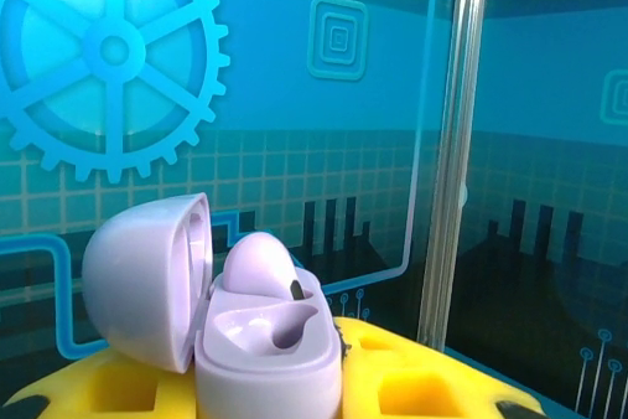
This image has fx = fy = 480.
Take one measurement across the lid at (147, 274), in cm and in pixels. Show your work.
True size ≈ 2.2 cm
Edges: (143, 204), (153, 365)
Size in the image = √((153 - 143)² + (365 - 204)²) = 161 px
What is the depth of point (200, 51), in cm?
58.1
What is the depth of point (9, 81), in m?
0.468
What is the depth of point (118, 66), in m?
0.528
